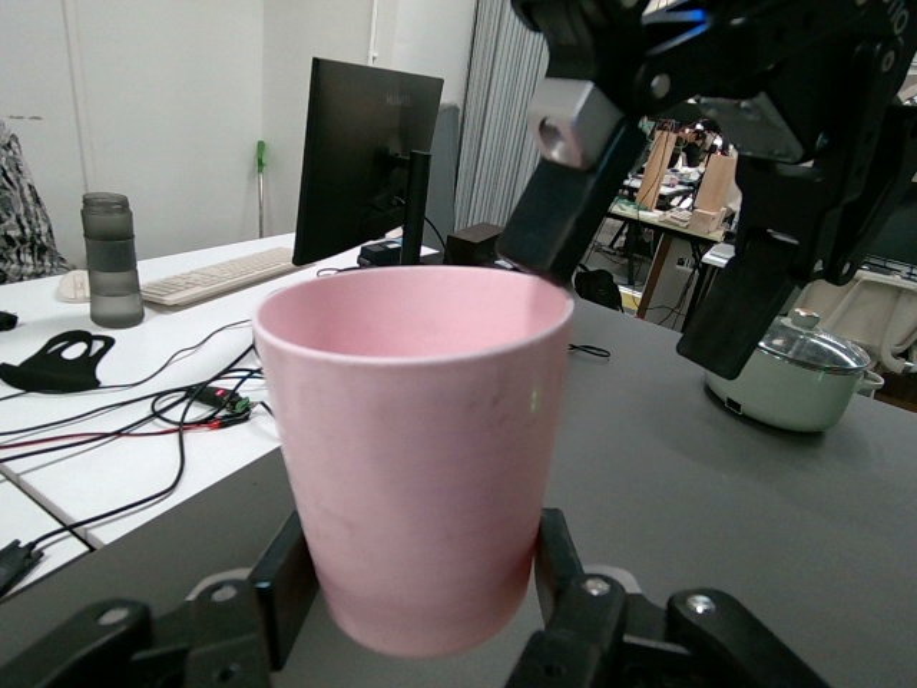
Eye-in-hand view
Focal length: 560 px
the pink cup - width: 5.4cm.
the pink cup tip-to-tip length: 9.7cm.
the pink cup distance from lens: 9.1cm.
